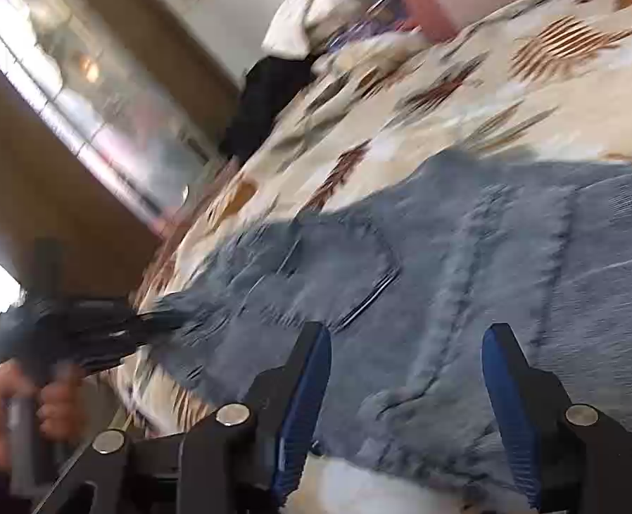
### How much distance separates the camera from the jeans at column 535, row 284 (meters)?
0.200 meters

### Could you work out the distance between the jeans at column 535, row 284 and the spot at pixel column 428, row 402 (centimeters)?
8.2 centimeters

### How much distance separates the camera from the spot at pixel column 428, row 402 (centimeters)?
20.3 centimeters

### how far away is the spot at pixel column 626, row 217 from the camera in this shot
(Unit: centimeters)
18.1 centimeters

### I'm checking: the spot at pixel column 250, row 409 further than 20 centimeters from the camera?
nope

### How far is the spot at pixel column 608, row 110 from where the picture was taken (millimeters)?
259 millimeters

